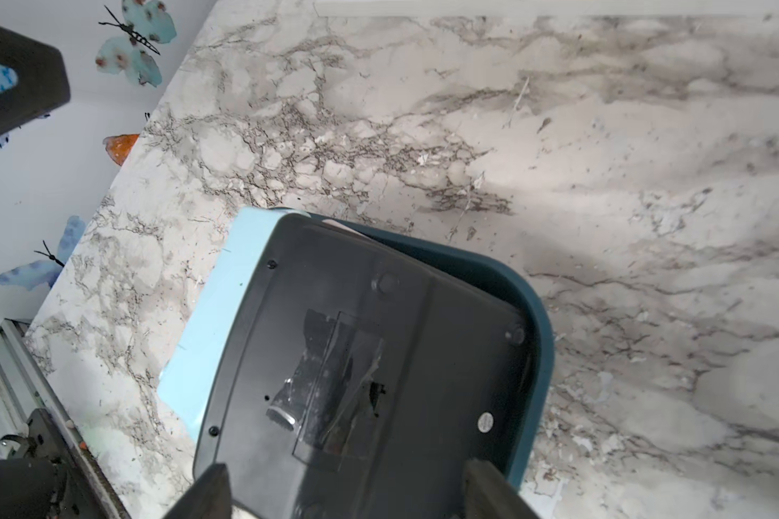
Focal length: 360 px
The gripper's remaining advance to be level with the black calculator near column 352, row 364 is 1.9 inches.
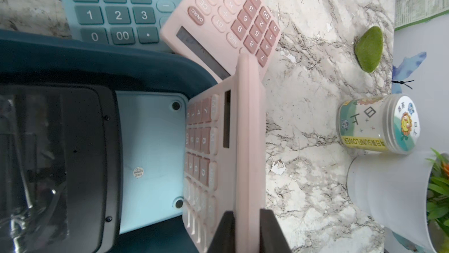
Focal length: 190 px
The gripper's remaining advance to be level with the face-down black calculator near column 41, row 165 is 1.1 inches.
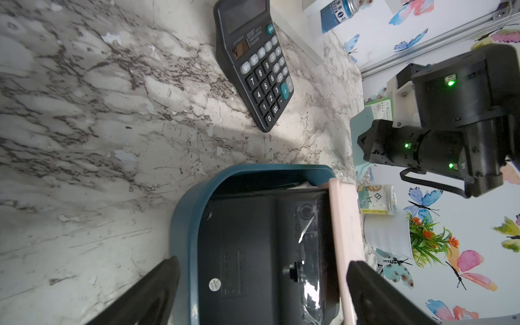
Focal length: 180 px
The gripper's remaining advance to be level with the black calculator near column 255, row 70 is 7.6 inches.
